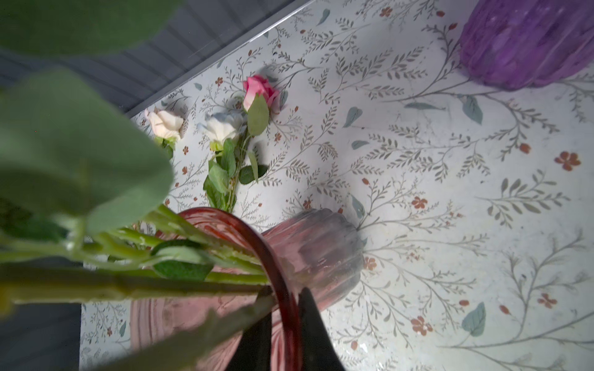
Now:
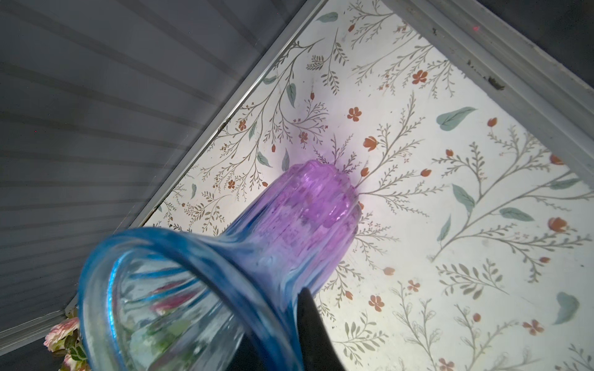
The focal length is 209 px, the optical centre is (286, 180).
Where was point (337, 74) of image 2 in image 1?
out of view
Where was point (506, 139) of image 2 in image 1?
out of view
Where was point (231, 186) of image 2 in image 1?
[384, 15]
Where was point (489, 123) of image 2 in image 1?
out of view
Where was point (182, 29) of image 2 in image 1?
out of view
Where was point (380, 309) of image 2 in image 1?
[571, 168]
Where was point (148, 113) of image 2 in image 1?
out of view
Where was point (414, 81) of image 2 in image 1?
out of view
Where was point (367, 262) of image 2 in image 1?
[574, 112]
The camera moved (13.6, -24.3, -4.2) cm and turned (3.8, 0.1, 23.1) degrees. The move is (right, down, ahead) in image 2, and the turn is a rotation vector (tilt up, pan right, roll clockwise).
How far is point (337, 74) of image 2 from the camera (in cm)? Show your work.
In image 1: out of view, so can't triangulate
Estimated depth: about 26.9 cm
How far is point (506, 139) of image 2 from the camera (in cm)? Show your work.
In image 1: out of view, so can't triangulate
Estimated depth: about 19.6 cm
